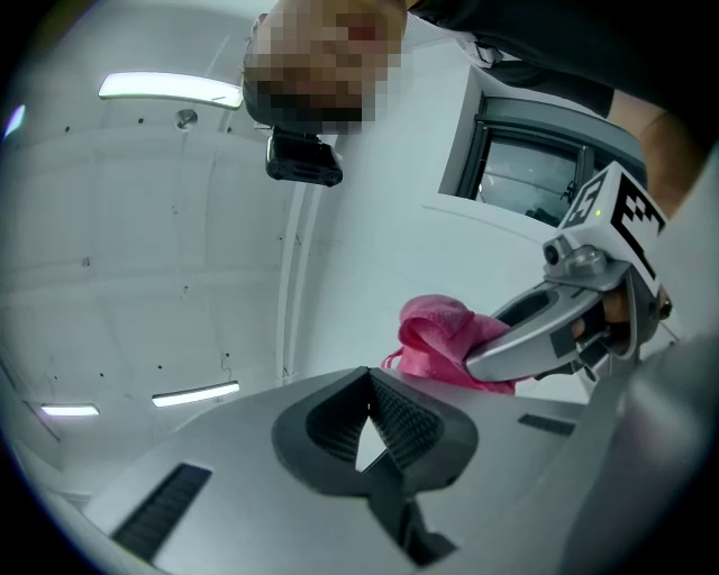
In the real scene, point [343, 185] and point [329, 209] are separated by 1.0 feet, point to point.
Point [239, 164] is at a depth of 4.4 feet.
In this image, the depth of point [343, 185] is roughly 5.2 feet.
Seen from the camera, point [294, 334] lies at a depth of 6.6 feet.
